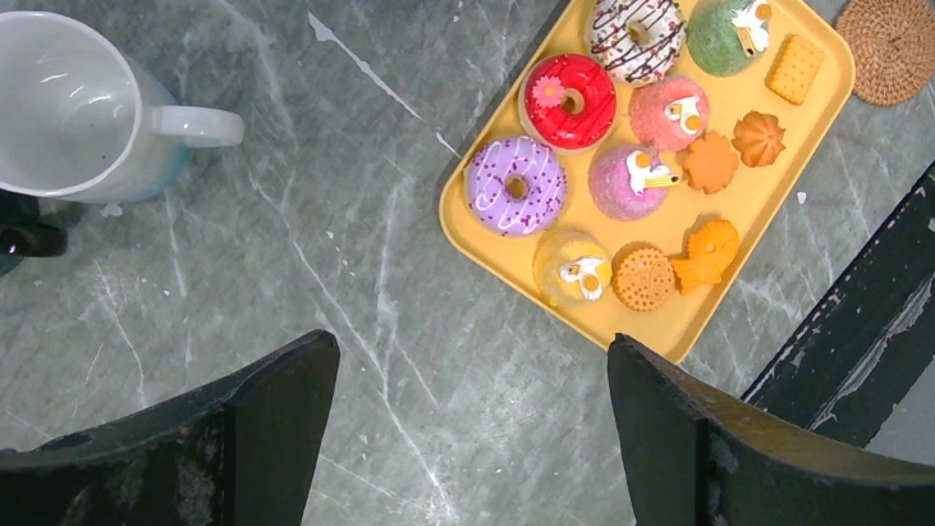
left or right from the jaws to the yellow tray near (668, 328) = right
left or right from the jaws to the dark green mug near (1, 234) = left
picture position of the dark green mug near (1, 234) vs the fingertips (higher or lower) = higher
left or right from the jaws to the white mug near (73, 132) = left
